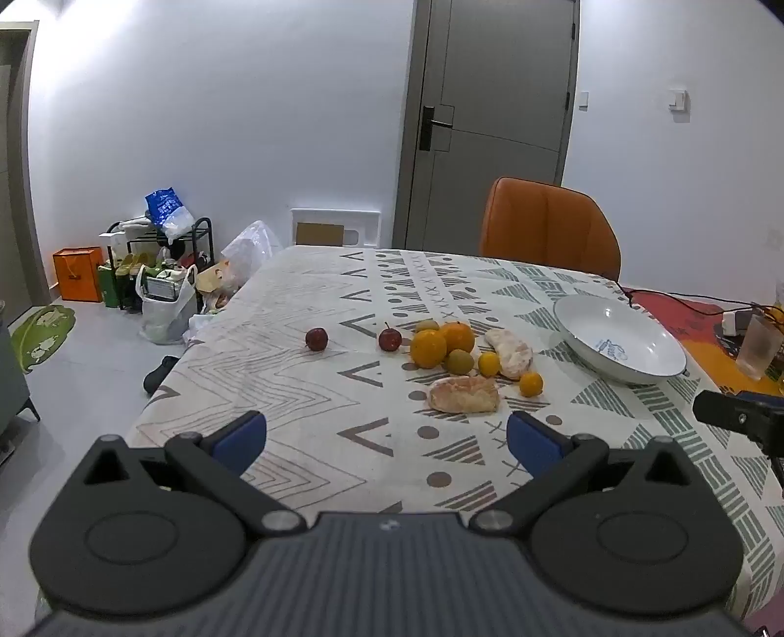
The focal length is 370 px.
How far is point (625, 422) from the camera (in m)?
0.31
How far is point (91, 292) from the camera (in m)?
1.74
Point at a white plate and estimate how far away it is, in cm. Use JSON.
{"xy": [613, 337], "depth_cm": 46.1}
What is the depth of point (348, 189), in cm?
175.0
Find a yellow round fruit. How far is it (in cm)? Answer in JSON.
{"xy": [428, 346], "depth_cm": 36.2}
